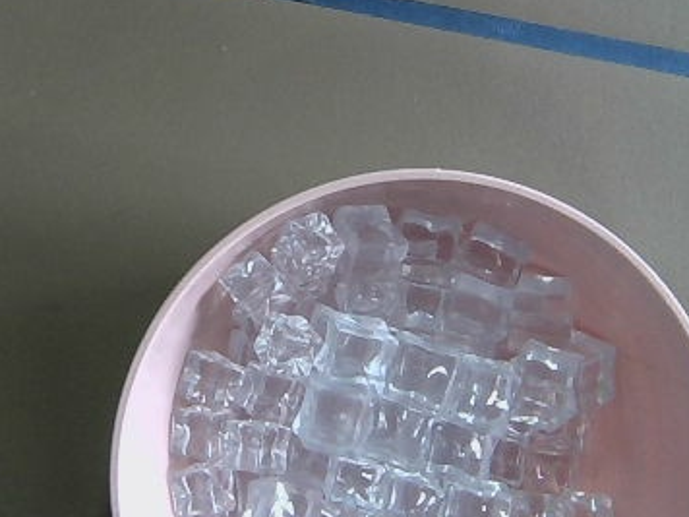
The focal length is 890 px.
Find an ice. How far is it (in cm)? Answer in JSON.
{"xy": [202, 488], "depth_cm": 34.0}
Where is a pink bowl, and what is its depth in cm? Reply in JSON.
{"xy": [659, 456], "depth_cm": 32.0}
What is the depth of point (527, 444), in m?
0.338
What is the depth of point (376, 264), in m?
0.335
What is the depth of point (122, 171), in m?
0.388
